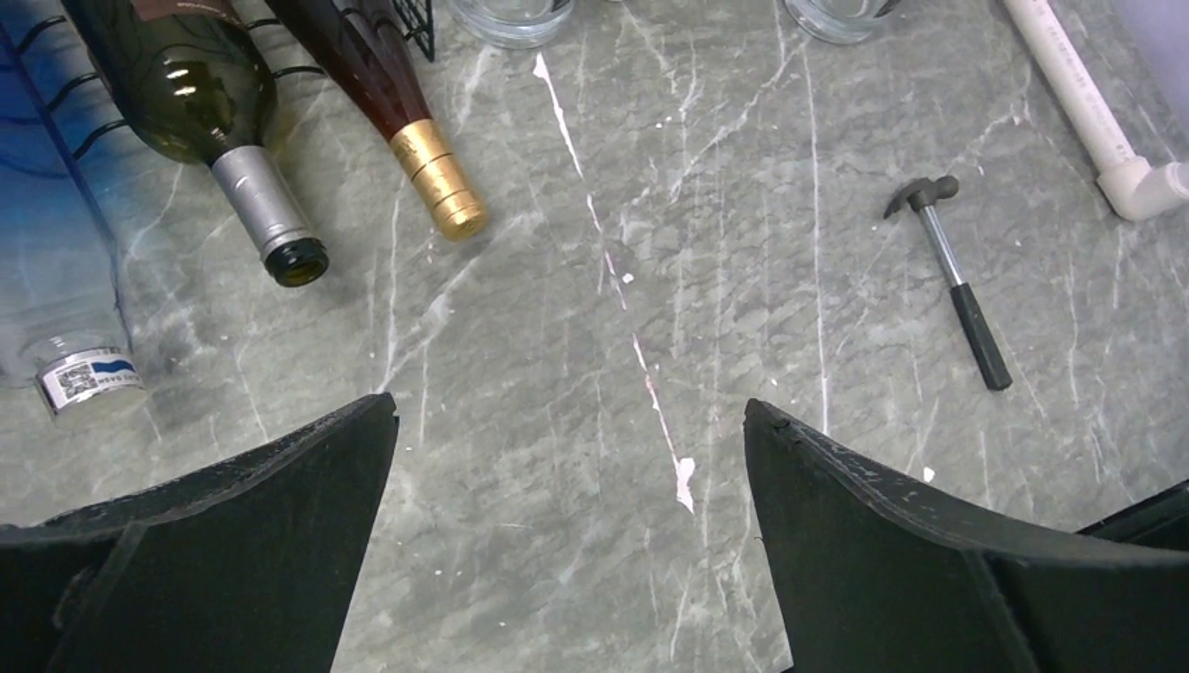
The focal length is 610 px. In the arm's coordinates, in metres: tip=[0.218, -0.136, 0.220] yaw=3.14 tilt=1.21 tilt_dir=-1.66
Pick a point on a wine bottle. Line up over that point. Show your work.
Wine bottle: at (175, 56)
Where the gripper would land: (492, 481)
Gap right in the picture ≈ -0.170 m
Gap up in the picture ≈ 0.187 m
Picture right, in the arm's axes = (cos(yaw), sin(yaw)) = (cos(3.14), sin(3.14)) = (-1.000, 0.002)
Picture up, in the arm's axes = (-sin(yaw), cos(yaw)) = (-0.002, -1.000)
Move = gap right × picture right + gap up × picture up = -0.170 × (-1.000, 0.002) + 0.187 × (-0.002, -1.000) = (0.170, -0.187) m
Target = tip + move = (0.218, -0.136) + (0.170, -0.187) = (0.388, -0.323) m
Length of the move = √(0.170² + (-0.187)²) = 0.253 m
Lined up before moving (within 0.02 m)? 0.253 ≥ 0.02, so no
